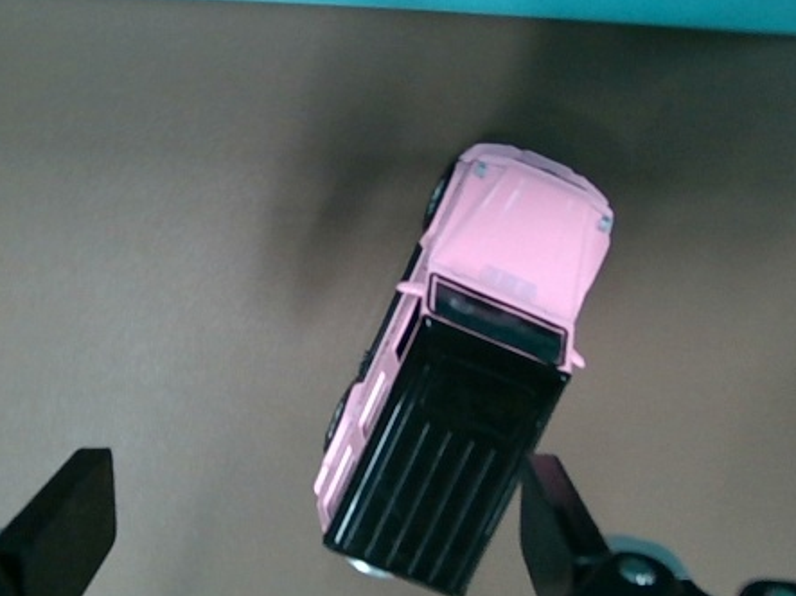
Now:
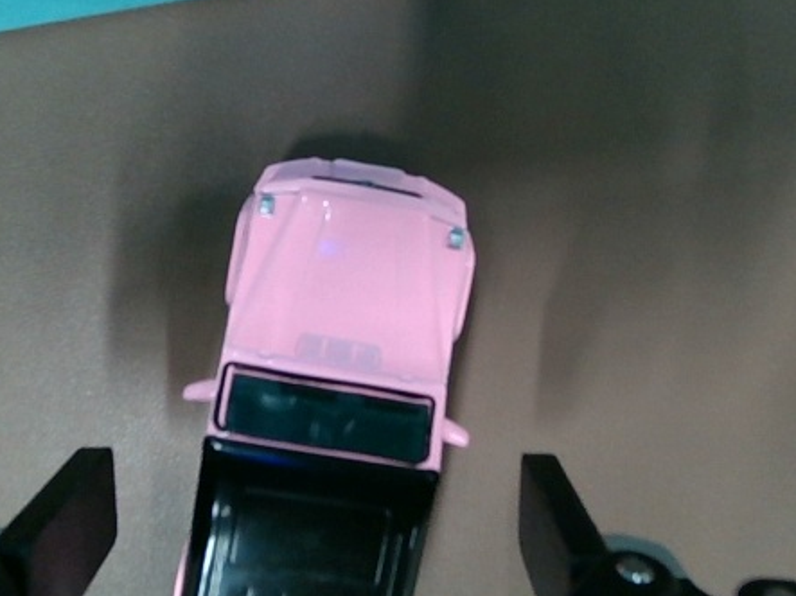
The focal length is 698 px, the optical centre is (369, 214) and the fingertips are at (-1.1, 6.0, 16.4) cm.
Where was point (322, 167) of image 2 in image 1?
[516, 153]
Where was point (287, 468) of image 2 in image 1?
[472, 347]
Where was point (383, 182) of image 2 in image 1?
[559, 173]
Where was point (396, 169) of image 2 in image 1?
[559, 164]
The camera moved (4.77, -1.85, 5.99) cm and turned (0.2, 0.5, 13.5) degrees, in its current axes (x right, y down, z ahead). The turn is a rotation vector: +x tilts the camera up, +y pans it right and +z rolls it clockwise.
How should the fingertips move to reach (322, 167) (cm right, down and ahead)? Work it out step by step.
In image 1: (516, 153)
Lens distortion: small
Without the rotation = (516, 153) rotated by (-0.2, -0.5, -13.5) degrees = (492, 124)
Shift in x = 492 - 322 = 170 px
Pixels from centre = 492 - 369 = 123 px
Depth = (focal length * move right - pixels from centre * move ahead) / shift = (698 * 4.77 - 123 * 5.99) / 170 = (3329.46 - 736.77) / 170 = 2592.69 / 170 = 15.3 cm
Right of the camera = (x - centre x) * depth / focal length = (322 - 369) * 15.3 / 698 = -1.0 cm
Down from the camera = (y - centre y) * depth / focal length = (167 - 214) * 15.3 / 698 = -1.0 cm
Offset = (right, down, depth) - fingertips = (-1.0, -1.0, 15.3) - (-1.1, 6.0, 16.4) = (0.1, -7.0, -1.1) cm
Between the fingers? no
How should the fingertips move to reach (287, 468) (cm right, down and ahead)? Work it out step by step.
In image 1: (472, 347)
Lens distortion: small
Without the rotation = (472, 347) rotated by (-0.2, -0.5, -13.5) degrees = (494, 322)
Shift in x = 494 - 287 = 207 px
Pixels from centre = 494 - 369 = 125 px
Depth = (focal length * move right - pixels from centre * move ahead) / shift = (698 * 4.77 - 125 * 5.99) / 207 = (3329.46 - 748.75) / 207 = 2580.71 / 207 = 12.5 cm
Right of the camera = (x - centre x) * depth / focal length = (287 - 369) * 12.5 / 698 = -1.5 cm
Down from the camera = (y - centre y) * depth / focal length = (468 - 214) * 12.5 / 698 = 4.5 cm
Offset = (right, down, depth) - fingertips = (-1.5, 4.5, 12.5) - (-1.1, 6.0, 16.4) = (-0.4, -1.5, -3.9) cm
Between the fingers? no
